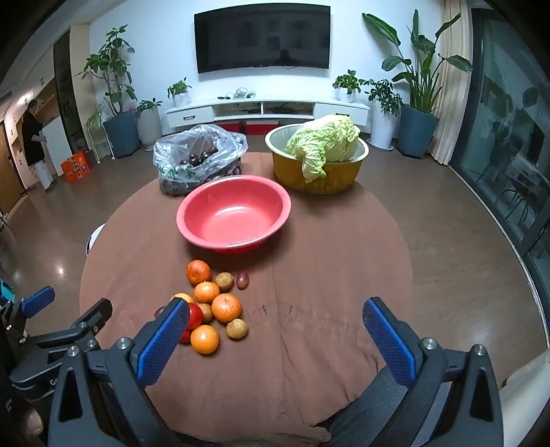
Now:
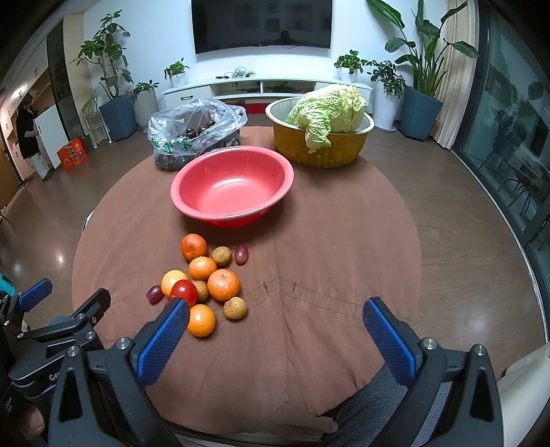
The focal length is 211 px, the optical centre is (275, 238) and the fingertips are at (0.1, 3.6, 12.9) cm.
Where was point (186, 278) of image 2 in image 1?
[192, 301]
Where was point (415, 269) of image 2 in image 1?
[406, 291]
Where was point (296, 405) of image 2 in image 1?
[292, 415]
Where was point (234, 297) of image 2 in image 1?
[235, 319]
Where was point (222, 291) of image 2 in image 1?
[225, 313]
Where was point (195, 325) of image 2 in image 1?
[200, 343]
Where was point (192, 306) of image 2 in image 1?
[197, 326]
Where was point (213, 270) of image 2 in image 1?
[217, 294]
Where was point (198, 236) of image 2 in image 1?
[202, 262]
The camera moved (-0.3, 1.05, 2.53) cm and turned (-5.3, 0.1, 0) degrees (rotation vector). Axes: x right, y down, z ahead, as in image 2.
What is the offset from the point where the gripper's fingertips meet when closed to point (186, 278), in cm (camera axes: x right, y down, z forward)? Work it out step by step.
Match in image 1: (192, 301)
Lens distortion: small
With the camera's turn undone = (192, 301) rotated by (5.3, -0.1, 0) degrees = (193, 280)
Parallax in x = 193 − 186 = 7 px, too small to triangulate
Estimated depth ≈ 24.1 cm
Right of the camera ≈ -11.0 cm
Down from the camera ≈ 4.9 cm
From the fingertips = (right, down, depth) − fingertips = (-11.0, 4.9, 24.1) − (0.1, 3.6, 12.9) = (-11.1, 1.3, 11.2) cm
If I closed now, would that point be between the fingertips? no
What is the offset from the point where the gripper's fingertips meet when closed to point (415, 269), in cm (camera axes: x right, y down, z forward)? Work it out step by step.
Match in image 1: (406, 291)
Lens distortion: too large to triangulate
Estimated depth ≈ 26.7 cm
Right of the camera ≈ 21.1 cm
Down from the camera ≈ 4.7 cm
From the fingertips = (right, down, depth) − fingertips = (21.1, 4.7, 26.7) − (0.1, 3.6, 12.9) = (21.0, 1.1, 13.8) cm
If I closed now, would that point be between the fingertips? no
